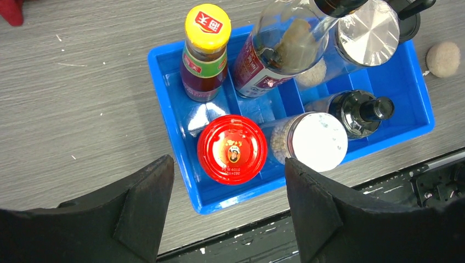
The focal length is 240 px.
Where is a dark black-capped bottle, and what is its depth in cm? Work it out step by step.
Pixel: (361, 109)
Endpoints: (345, 91), (358, 138)
Span in the image = sqrt((358 - 345)**2 + (138 - 91)**2) = 49 px
Physical span ~ 5.6 cm
Distance from the camera = focal length * physical span / span in the image = 240 * 5.6 / 49 = 27.4 cm
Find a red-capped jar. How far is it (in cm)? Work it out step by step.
Pixel: (231, 144)
Endpoints: (197, 149), (267, 149)
Span in the image = 267 - 197 = 70 px
Physical span ~ 6.5 cm
Distance from the camera = focal length * physical span / span in the image = 240 * 6.5 / 70 = 22.3 cm
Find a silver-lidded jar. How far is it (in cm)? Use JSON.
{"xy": [363, 35], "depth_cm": 22.6}
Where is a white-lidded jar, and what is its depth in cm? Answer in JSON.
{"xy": [305, 136], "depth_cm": 21.8}
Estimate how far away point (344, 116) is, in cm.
27.0
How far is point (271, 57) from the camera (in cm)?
19.5
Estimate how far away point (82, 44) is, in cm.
33.0
